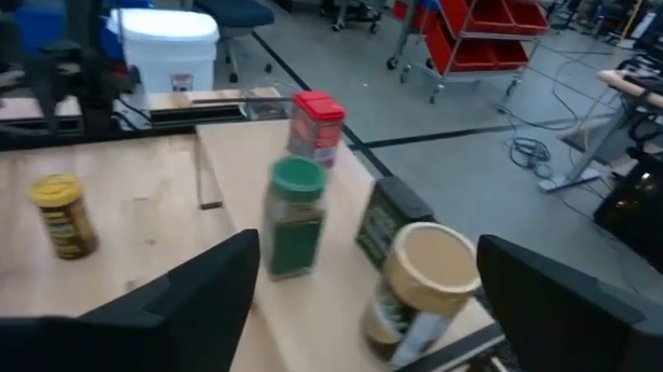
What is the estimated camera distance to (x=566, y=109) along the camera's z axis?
3562mm

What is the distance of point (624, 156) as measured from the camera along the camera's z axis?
8.045ft

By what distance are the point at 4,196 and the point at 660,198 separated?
8.692ft

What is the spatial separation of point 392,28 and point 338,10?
795mm

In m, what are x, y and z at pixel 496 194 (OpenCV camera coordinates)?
(1.016, 0.053, 2.134)

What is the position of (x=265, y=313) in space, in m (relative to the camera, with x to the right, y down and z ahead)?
(-0.055, 0.106, 0.290)

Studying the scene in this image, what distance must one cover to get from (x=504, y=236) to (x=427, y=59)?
6.807ft

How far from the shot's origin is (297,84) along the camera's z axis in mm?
2751

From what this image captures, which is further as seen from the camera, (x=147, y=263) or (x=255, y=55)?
(x=255, y=55)

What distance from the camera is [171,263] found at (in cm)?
47.8

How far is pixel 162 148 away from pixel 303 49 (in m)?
3.032

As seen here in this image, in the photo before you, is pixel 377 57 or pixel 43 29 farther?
pixel 377 57

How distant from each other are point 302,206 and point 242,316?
17.2 cm

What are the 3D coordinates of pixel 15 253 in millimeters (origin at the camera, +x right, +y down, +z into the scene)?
(-400, 86, 446)

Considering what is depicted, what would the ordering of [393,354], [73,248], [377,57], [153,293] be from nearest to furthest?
[153,293] → [393,354] → [73,248] → [377,57]

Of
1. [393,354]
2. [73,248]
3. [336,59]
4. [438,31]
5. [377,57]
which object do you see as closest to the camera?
[393,354]

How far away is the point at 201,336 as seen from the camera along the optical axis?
7.1 cm

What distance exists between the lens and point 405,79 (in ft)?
10.905

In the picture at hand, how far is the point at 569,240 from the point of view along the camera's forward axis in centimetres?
191.0

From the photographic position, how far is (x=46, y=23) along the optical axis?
5.430ft

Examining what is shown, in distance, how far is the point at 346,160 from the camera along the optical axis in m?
0.487

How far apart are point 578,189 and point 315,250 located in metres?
2.703
